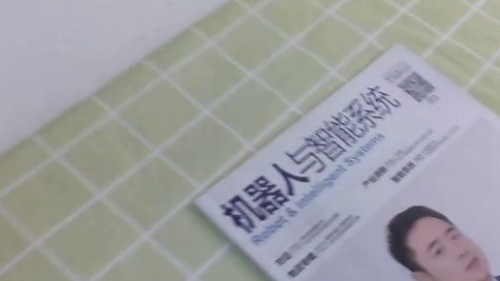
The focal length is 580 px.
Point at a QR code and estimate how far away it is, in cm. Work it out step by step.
Location: (414, 84)
Edge pixels: (406, 78), (428, 95)
Size in the image = √((428 - 406)² + (95 - 78)²) = 28 px
Real size ≈ 2.4 cm
Distance = focal length · real size / size in the image = 580 · 2.4 / 28 = 49.7 cm
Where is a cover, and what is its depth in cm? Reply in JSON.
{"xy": [398, 200], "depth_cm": 42.1}
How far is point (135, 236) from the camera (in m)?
0.39
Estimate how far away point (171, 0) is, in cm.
42.3
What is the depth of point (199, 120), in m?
0.45
